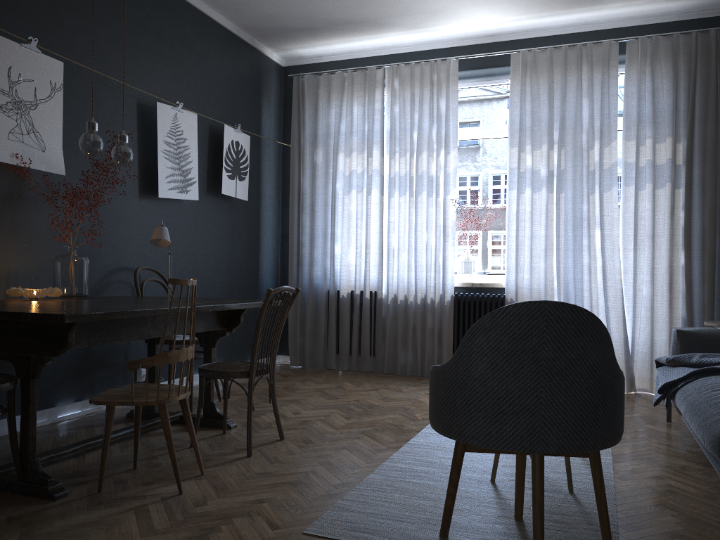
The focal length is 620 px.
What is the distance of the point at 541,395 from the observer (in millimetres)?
1829

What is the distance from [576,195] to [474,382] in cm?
354

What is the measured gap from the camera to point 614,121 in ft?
16.3

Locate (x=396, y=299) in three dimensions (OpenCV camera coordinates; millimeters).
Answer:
(325, 173, 5597)

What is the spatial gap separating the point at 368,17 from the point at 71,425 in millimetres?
3779

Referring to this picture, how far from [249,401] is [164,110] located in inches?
93.8

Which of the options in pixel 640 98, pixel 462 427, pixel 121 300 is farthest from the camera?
pixel 640 98

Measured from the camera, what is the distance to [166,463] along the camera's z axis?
9.39 ft

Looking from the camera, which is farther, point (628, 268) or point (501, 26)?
point (501, 26)

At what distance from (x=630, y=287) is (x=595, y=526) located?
3114mm

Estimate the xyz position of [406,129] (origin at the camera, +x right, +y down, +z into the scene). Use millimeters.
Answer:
(410, -1339, 5556)

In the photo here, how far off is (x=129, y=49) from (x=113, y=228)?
1215 mm

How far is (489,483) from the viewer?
104 inches

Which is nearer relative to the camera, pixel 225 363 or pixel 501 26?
pixel 225 363

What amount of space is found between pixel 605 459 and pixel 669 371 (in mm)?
771

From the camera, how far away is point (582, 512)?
2.32m

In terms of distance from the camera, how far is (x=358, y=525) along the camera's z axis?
2170mm

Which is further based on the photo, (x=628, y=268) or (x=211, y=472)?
(x=628, y=268)

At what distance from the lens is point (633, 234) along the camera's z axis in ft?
16.1

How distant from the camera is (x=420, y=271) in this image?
5.49m

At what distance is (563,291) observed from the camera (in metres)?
5.03

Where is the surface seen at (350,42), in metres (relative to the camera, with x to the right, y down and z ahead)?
(-0.09, -2.16, 5.67)

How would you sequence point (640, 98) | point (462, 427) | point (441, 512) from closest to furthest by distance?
point (462, 427) → point (441, 512) → point (640, 98)
